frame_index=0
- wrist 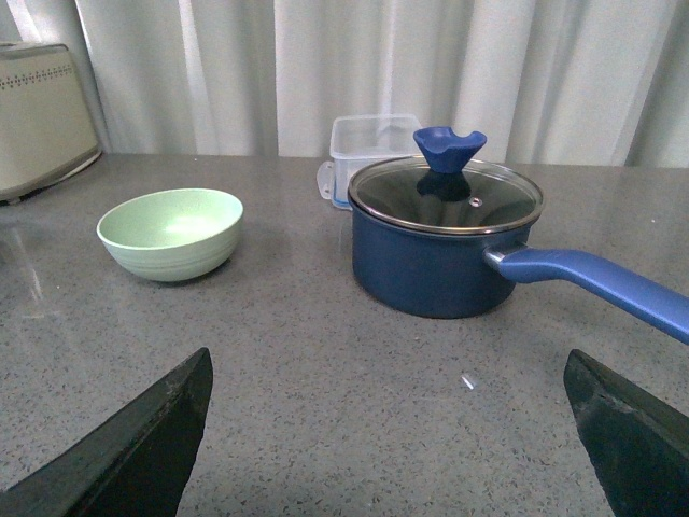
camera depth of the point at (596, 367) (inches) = 3.6
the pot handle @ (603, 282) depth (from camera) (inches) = 10.0
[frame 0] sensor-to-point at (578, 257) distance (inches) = 10.9
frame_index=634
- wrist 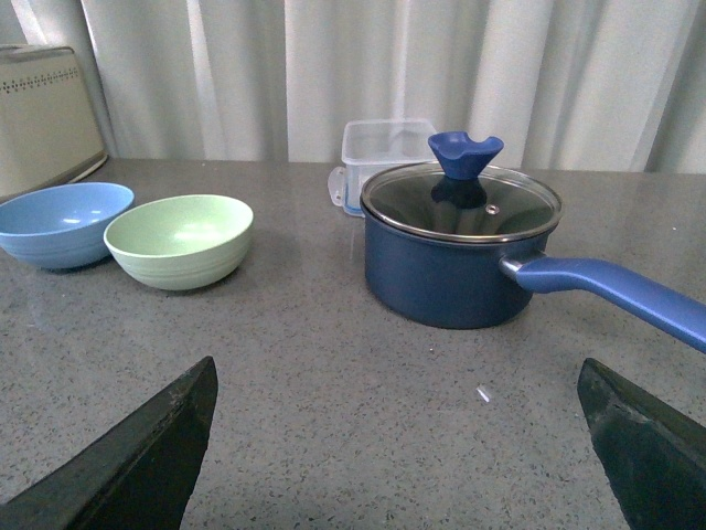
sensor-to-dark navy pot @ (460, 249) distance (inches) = 12.7
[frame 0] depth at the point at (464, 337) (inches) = 13.8
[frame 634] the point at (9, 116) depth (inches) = 22.0
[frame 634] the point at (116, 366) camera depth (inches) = 13.1
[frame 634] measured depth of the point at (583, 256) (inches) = 19.0
